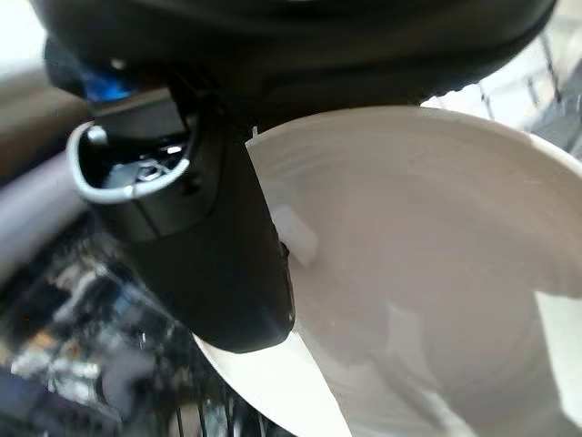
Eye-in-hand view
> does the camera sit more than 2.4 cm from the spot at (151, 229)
Yes
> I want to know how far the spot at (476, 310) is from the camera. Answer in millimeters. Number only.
123
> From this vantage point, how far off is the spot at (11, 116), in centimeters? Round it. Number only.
18
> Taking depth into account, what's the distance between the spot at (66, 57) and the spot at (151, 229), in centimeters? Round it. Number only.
4
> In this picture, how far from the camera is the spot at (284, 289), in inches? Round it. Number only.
3
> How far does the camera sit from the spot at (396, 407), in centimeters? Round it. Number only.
15
